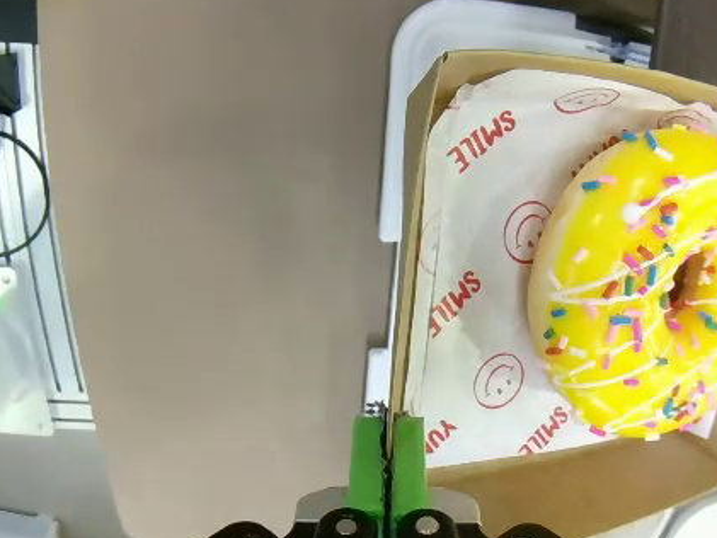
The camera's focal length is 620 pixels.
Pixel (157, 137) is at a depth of 44 centimetres.
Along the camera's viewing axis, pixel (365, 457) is 13 centimetres out.
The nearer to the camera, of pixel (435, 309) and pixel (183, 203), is pixel (435, 309).
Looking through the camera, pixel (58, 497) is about 176 centimetres away.
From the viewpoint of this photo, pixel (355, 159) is 46 centimetres away.
